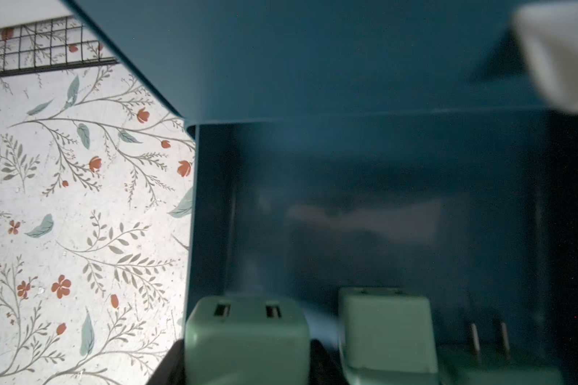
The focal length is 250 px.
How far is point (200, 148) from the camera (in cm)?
11.2
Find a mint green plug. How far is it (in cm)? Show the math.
Pixel: (247, 336)
Endpoints: (184, 366), (309, 366)
Apparent size = 309 - 184 = 125 px
Real size ≈ 3.6 cm
Distance = focal length * real size / apparent size = 250 * 3.6 / 125 = 7.2 cm
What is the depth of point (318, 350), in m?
0.087
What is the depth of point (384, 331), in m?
0.119
